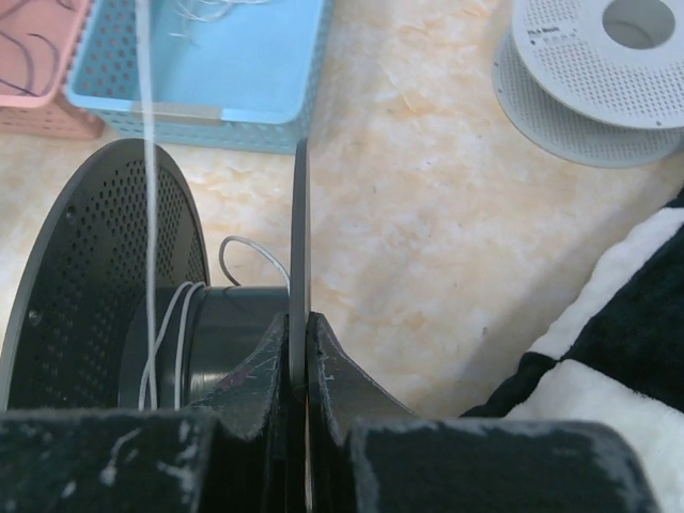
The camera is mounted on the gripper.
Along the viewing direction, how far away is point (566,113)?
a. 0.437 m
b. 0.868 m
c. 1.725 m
a
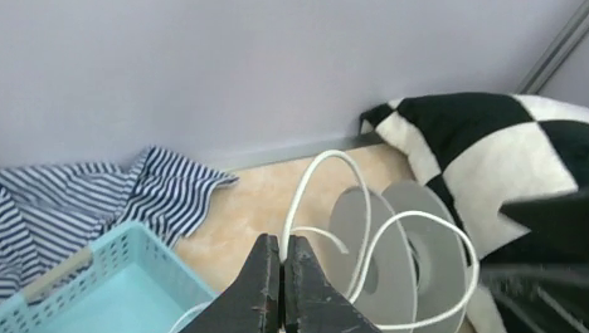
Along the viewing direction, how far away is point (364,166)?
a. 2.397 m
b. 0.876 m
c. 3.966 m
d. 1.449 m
b
